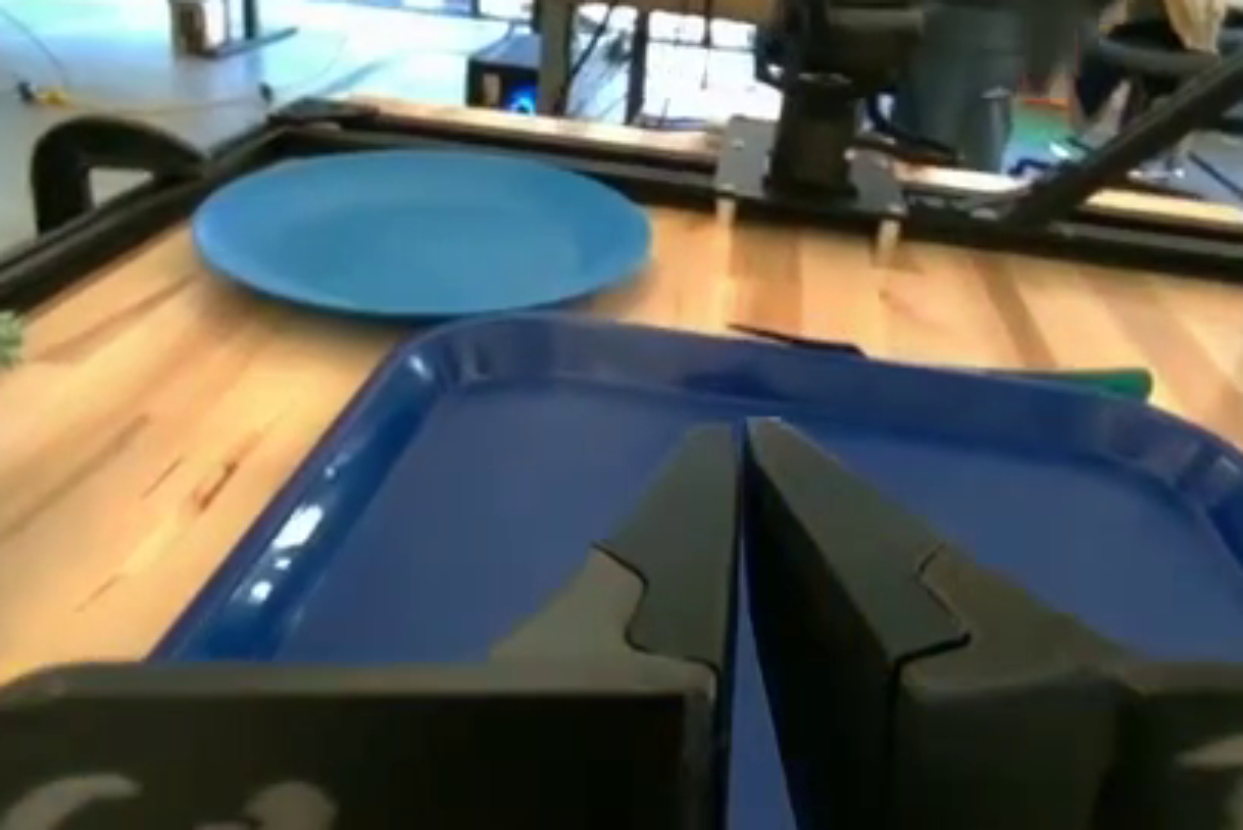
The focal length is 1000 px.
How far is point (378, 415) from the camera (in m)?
0.372
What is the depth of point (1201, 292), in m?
0.623
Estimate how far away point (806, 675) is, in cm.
7.9
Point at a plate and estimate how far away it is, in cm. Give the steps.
Position in the image: (378, 234)
Edge pixels: (194, 234), (650, 234)
Size in pixels = 650 - 194 = 456 px
True size ≈ 24.0 cm
Distance from the camera = focal length * true size / size in pixels = 1000 * 24.0 / 456 = 52.6 cm
